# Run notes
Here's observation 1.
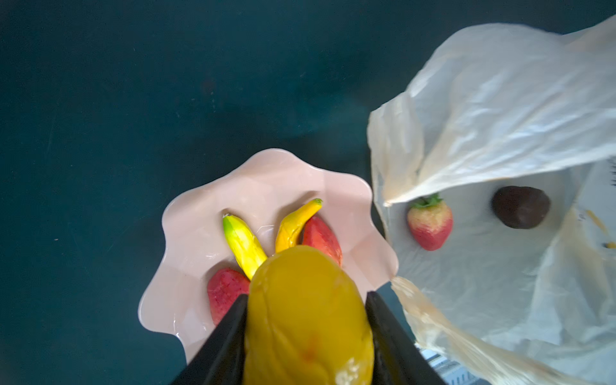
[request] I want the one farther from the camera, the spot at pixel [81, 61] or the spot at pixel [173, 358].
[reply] the spot at pixel [173, 358]
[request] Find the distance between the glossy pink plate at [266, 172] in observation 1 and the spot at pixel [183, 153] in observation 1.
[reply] 100 mm
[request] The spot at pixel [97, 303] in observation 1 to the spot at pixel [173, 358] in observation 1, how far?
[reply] 108 mm
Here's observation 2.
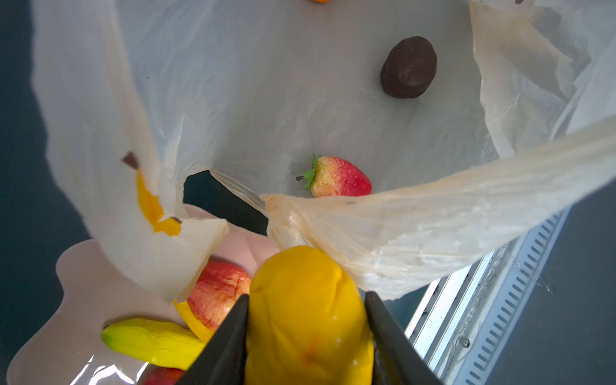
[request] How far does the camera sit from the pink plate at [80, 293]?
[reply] 193 mm
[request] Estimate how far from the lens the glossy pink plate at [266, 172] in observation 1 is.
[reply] 216 mm
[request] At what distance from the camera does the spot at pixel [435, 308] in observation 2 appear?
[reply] 284 mm
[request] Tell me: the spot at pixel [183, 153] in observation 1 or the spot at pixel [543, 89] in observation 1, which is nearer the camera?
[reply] the spot at pixel [543, 89] in observation 1
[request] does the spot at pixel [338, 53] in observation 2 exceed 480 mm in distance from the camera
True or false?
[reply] false
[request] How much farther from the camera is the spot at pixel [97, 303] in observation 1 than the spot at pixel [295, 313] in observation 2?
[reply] 168 mm
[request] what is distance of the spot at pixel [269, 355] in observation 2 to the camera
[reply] 69 mm
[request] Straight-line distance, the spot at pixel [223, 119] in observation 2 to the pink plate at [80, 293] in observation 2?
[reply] 207 mm
